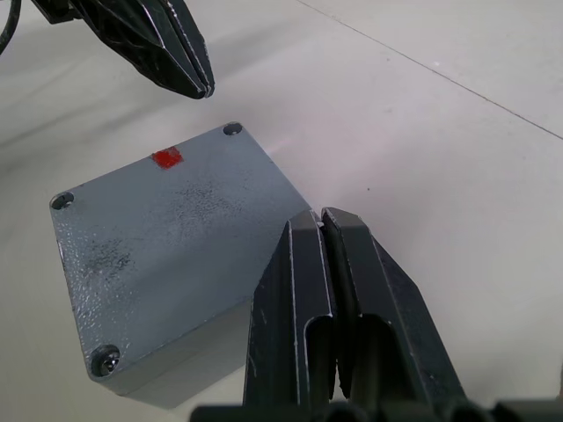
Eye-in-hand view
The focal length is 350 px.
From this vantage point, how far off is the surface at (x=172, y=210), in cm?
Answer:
11.5 cm
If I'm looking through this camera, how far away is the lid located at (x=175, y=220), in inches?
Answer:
4.4 in
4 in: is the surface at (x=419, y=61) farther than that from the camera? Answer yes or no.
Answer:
Yes
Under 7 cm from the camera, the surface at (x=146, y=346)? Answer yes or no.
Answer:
No
